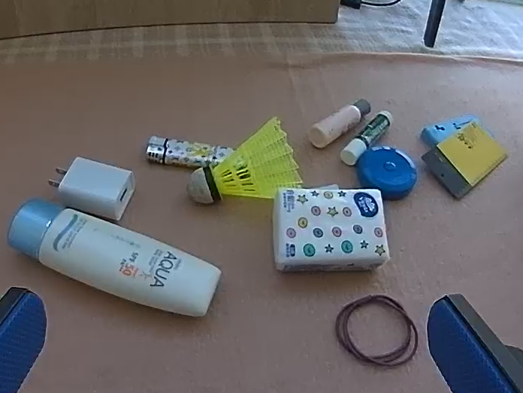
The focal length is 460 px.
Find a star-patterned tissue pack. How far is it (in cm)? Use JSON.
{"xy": [328, 230], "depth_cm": 30.1}
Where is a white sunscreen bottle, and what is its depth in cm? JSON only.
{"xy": [116, 257], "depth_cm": 28.2}
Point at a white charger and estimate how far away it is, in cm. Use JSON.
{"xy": [93, 186], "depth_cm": 32.6}
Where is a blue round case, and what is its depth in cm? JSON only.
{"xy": [387, 174], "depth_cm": 36.3}
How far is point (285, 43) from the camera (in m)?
0.51
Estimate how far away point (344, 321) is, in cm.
28.1
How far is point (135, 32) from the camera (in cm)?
50.9
